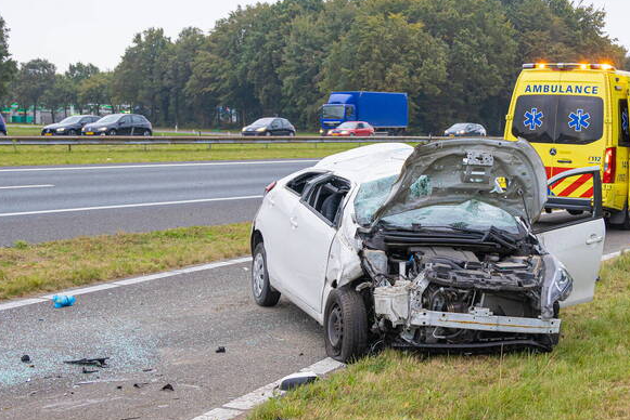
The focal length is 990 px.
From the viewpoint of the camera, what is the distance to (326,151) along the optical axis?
40084 mm

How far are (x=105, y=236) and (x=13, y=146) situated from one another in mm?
20888

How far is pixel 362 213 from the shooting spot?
284 inches

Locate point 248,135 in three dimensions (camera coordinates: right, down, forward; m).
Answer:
(-3.36, -3.77, 51.10)

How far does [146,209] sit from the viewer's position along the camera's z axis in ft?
55.2

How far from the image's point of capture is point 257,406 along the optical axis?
18.8 feet

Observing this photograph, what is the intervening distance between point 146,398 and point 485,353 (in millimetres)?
2364

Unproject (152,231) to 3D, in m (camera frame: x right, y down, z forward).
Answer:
(-2.27, 0.30, 14.02)

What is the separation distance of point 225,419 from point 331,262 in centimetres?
189

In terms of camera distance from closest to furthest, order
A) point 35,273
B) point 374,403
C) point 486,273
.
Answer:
point 374,403 → point 486,273 → point 35,273

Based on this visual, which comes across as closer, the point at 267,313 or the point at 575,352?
the point at 575,352

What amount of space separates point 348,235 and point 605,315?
8.65 feet

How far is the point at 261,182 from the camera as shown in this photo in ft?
77.0

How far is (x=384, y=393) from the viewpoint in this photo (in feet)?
19.3

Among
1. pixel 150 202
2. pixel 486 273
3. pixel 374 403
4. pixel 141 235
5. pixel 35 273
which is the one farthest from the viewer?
pixel 150 202

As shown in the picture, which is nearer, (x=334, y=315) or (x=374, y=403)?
(x=374, y=403)

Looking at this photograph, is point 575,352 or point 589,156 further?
point 589,156

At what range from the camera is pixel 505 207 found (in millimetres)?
7491

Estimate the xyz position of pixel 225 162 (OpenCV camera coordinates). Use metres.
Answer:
(-2.69, -1.40, 30.01)

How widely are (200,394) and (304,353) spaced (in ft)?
4.24

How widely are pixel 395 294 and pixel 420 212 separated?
2.95ft

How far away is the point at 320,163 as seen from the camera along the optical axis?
8.67 meters

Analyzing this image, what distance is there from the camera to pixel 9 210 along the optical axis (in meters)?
15.7
